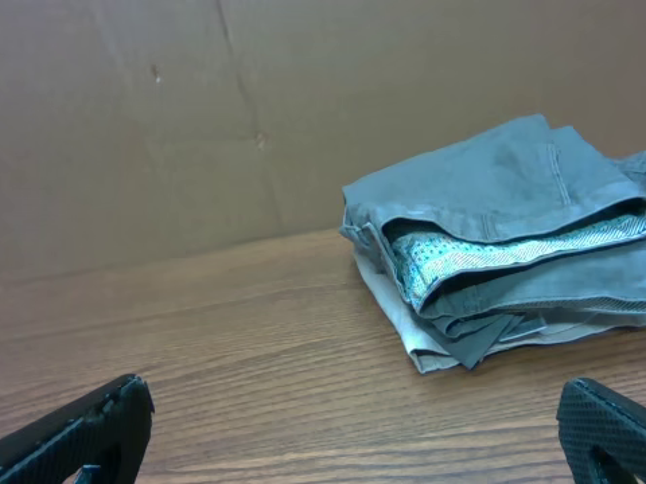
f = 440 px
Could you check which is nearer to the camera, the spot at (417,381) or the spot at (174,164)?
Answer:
spot at (417,381)
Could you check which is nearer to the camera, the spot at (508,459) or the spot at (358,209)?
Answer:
spot at (508,459)
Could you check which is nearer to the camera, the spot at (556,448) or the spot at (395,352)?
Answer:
spot at (556,448)
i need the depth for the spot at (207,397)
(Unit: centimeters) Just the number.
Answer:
37.5
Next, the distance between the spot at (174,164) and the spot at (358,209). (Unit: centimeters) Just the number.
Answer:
33.2
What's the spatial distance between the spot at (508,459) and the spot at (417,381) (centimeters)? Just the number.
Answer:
8.9
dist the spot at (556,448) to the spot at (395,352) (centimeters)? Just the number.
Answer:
14.3
